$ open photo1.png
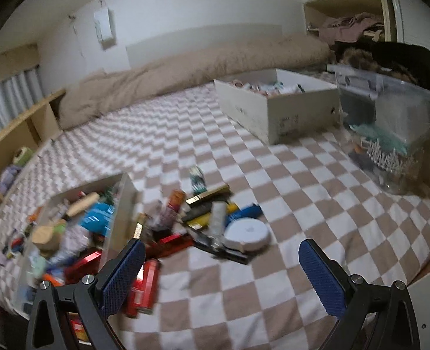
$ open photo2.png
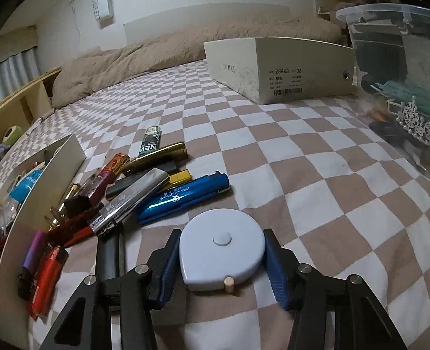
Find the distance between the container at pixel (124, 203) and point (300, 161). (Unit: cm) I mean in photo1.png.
33.7
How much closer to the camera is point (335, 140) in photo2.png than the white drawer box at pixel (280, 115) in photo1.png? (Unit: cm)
18.1
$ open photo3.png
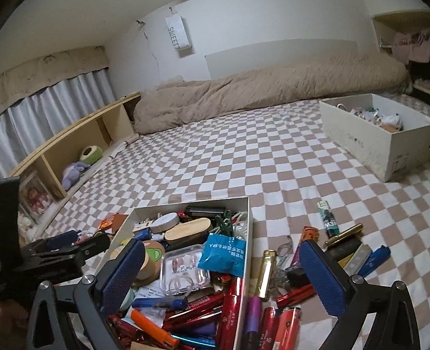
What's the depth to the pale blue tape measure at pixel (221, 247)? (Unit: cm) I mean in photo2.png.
9.2
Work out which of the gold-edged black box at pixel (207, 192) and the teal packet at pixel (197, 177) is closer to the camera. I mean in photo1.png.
gold-edged black box
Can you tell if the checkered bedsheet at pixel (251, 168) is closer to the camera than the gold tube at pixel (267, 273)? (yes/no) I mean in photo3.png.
No.
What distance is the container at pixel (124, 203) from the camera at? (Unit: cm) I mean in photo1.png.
28.8
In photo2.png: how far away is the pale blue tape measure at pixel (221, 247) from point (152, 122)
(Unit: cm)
25.6
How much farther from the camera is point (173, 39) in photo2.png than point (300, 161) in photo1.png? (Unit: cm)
46.6
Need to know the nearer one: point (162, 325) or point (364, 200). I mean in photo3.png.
point (162, 325)
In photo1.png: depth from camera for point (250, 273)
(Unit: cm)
18.6
